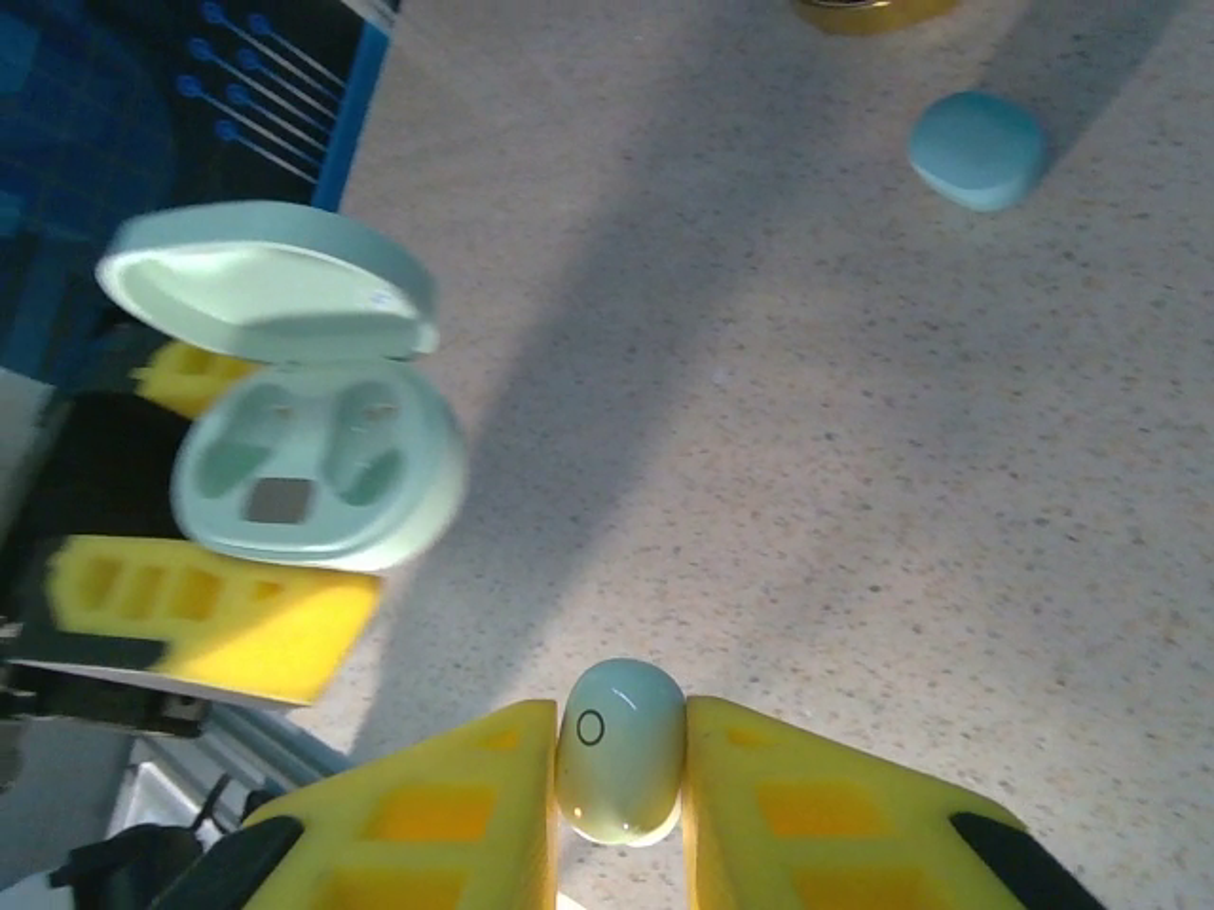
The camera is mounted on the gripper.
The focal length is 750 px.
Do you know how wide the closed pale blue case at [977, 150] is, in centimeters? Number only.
5.8
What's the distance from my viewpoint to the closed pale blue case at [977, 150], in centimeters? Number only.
31.7
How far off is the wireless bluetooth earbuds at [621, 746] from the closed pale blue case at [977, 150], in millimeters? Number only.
327
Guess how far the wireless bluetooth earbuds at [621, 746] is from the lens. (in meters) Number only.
0.083
